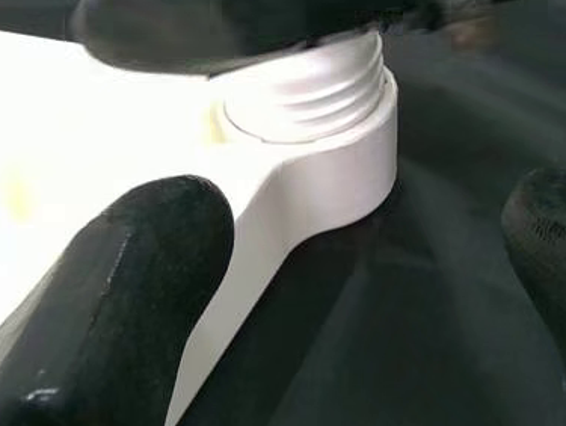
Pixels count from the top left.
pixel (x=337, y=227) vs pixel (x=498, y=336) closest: Pixel (x=498, y=336)
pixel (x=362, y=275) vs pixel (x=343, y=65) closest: Pixel (x=343, y=65)
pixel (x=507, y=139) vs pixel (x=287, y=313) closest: Pixel (x=287, y=313)
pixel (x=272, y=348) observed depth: 0.187 m
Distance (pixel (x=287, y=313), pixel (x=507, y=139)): 0.111 m
